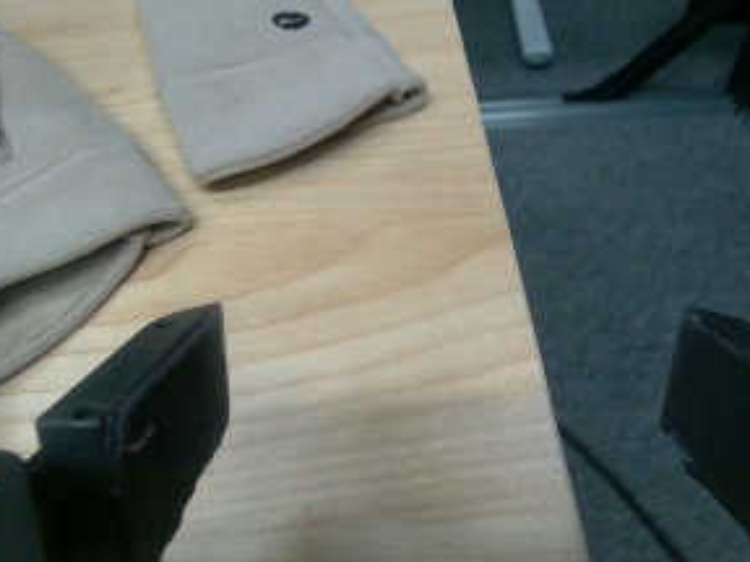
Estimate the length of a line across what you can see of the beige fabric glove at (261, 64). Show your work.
Physical size ~ 8.5 cm
Opposite edges: (160, 95), (374, 30)
Size in the image = sqrt((374 - 160)**2 + (95 - 30)**2) = 224 px
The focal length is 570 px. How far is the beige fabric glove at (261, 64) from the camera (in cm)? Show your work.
Depth = focal length * physical size / size in the image = 570 * 8.5 / 224 = 21.6 cm
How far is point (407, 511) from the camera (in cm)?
11.3
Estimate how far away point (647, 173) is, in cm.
106.6
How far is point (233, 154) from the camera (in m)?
0.178
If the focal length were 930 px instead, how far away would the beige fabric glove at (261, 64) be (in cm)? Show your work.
Depth = focal length * physical size / size in the image = 930 * 8.5 / 224 = 35.3 cm
